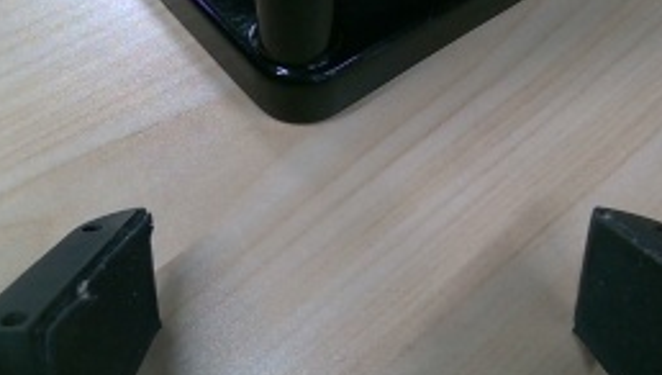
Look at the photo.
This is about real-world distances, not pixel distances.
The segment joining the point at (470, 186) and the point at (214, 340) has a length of 6 centimetres.
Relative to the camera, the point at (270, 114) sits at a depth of 12 centimetres.
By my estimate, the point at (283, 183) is 12 centimetres from the camera.
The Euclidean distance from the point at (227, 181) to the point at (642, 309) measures 8 centimetres.
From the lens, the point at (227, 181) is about 12 centimetres away.
